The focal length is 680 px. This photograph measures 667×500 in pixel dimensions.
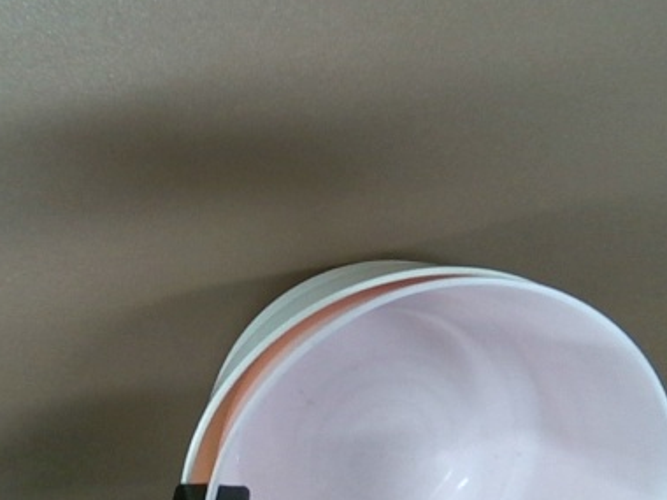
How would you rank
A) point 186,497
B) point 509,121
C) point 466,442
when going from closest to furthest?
point 186,497 < point 509,121 < point 466,442

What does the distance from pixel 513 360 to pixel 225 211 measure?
91 millimetres

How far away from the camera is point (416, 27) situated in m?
0.18

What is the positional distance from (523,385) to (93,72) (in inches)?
5.68

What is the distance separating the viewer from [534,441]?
205 mm

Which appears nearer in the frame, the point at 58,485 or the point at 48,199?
the point at 48,199

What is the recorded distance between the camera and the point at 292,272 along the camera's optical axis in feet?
0.62

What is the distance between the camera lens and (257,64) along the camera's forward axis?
0.550 ft

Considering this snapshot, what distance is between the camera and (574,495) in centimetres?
19.4

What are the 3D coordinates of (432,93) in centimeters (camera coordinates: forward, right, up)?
(18.2, 2.5, 4.0)

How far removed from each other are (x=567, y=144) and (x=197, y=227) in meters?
0.10

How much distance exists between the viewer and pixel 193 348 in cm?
18.8

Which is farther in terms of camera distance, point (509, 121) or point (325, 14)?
point (509, 121)

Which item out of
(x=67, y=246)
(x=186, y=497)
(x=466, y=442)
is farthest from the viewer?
(x=466, y=442)

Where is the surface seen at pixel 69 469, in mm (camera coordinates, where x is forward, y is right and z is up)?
(189, -77, -64)

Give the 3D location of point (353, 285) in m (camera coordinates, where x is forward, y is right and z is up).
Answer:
(0.169, 0.005, -0.009)

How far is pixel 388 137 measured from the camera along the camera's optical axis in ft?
0.60

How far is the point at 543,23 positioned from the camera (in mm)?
184

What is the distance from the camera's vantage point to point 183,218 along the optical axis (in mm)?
175

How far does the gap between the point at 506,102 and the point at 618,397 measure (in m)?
0.08

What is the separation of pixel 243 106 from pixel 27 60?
0.05 meters

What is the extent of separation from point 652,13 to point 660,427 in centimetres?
10.7

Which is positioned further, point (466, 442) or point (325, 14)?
point (466, 442)
